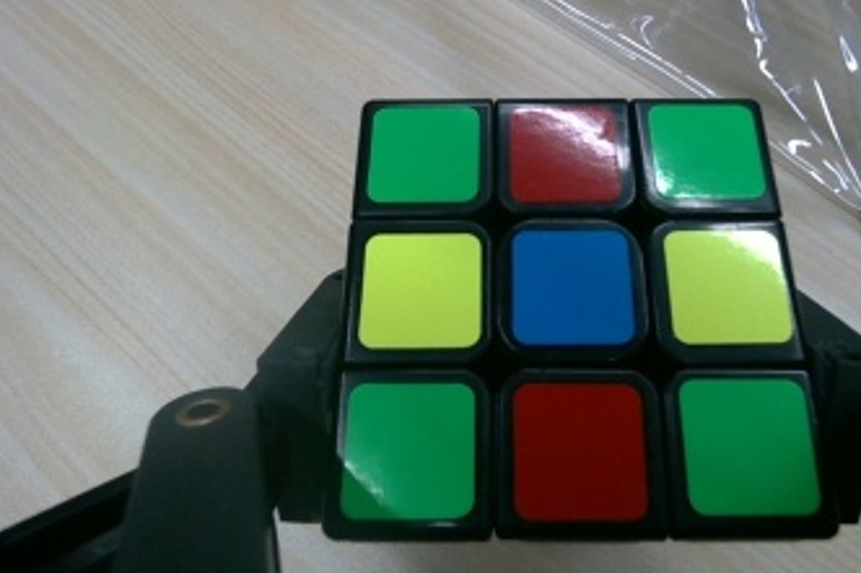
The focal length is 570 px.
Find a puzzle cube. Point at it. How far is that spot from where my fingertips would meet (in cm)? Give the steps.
Where the fingertips would meet: pixel (544, 294), depth ~ 11.2 cm
Puzzle cube: pixel (574, 312), depth ~ 6.6 cm
Ahead = object depth - fingertip depth = 6.6 - 11.2 = -4.6 cm
Right of the fingertips ~ 0.0 cm
Down from the fingertips ~ -0.1 cm
Total distance = sqrt(ahead**2 + right**2 + down**2) = sqrt((-4.6)**2 + 0.0**2 + (-0.1)**2) = 4.6 cm
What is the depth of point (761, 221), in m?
0.068
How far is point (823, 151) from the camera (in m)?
0.177
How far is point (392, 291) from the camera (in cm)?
6.7
